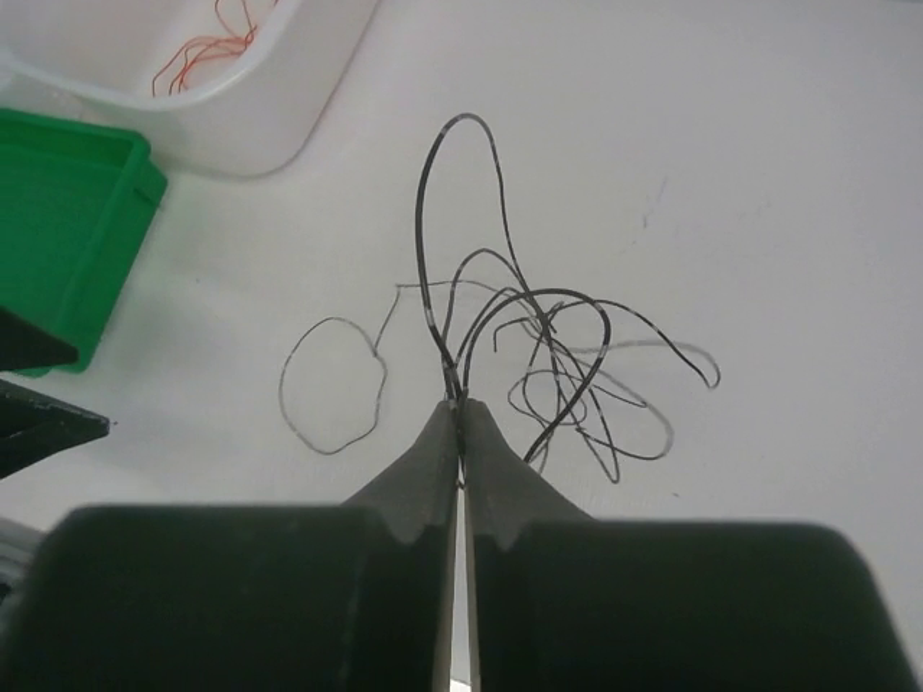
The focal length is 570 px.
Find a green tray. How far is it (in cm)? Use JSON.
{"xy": [81, 186], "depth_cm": 60.6}
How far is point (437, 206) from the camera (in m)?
0.570
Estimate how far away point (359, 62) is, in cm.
62.8
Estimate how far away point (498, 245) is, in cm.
55.3
